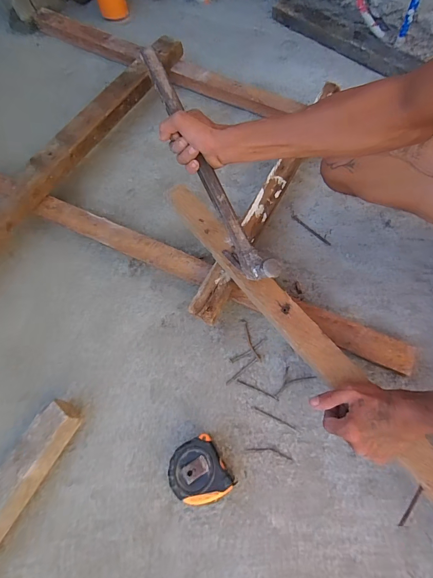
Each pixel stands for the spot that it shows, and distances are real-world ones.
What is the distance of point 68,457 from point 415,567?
1.754ft

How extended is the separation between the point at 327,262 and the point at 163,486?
18.49 inches

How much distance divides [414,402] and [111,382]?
1.568 ft

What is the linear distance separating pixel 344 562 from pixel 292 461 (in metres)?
0.136

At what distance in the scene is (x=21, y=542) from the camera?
571 mm

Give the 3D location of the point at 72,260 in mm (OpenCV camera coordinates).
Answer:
(-294, -71, 713)

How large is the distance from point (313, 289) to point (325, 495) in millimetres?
323

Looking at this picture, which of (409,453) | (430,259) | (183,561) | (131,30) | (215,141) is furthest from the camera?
(131,30)

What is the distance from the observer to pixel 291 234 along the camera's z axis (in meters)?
0.667

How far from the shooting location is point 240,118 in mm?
793

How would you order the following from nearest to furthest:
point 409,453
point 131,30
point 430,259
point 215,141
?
point 215,141 < point 409,453 < point 430,259 < point 131,30

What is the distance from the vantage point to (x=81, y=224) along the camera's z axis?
27.00 inches

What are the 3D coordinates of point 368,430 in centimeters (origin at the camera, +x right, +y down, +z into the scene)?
(19.4, 16.8, 42.4)

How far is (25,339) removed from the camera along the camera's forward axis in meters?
0.668

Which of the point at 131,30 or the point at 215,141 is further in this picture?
the point at 131,30

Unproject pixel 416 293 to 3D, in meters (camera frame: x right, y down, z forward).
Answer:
(0.393, 0.001, 0.604)

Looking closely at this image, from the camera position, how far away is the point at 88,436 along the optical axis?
1.972 ft

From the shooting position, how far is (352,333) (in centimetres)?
55.4

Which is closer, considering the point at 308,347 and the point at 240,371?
the point at 308,347

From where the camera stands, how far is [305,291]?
0.635m

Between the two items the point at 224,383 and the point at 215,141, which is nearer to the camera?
the point at 215,141

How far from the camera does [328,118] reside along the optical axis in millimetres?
352

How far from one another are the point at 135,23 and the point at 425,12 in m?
0.851
